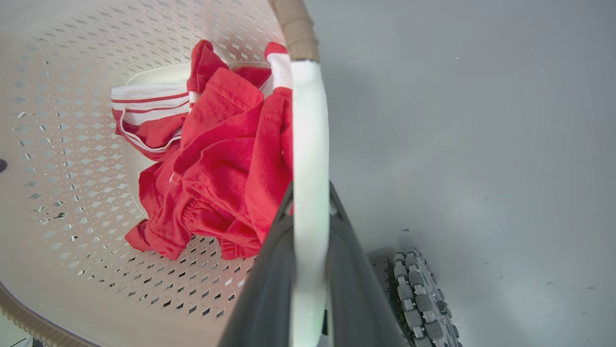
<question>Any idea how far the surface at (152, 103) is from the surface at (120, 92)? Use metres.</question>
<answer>0.046</answer>
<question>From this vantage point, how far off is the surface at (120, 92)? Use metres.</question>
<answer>0.272</answer>
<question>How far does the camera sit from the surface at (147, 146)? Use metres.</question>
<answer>0.272</answer>
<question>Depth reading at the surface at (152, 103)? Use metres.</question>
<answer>0.266</answer>
